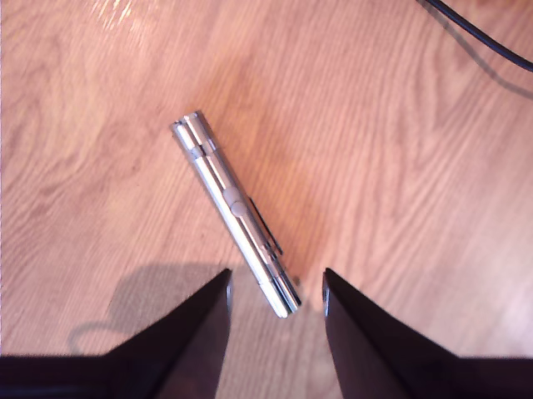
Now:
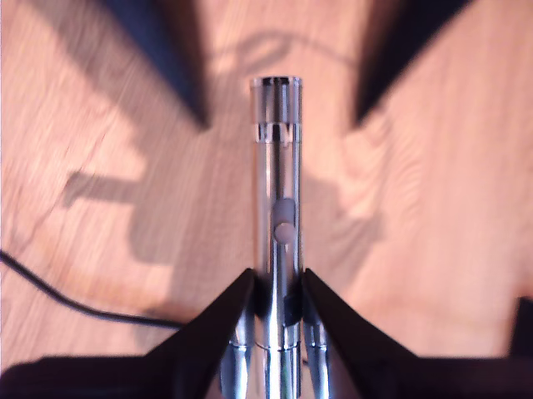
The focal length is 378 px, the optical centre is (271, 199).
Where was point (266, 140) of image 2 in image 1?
moved
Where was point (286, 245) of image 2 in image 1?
moved
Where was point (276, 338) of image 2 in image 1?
moved
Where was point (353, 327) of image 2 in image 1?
on the gripper
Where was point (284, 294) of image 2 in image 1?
moved
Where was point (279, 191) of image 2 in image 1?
moved
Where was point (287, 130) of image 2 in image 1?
moved
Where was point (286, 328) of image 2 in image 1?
moved
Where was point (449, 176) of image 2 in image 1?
out of view
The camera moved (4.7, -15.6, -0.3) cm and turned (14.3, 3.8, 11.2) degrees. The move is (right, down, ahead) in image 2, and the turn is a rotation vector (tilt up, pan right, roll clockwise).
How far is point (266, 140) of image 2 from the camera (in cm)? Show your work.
In image 1: it moved, so can't triangulate
Depth ≈ 11.5 cm
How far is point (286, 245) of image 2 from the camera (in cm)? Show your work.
In image 1: it moved, so can't triangulate
Depth ≈ 11.8 cm
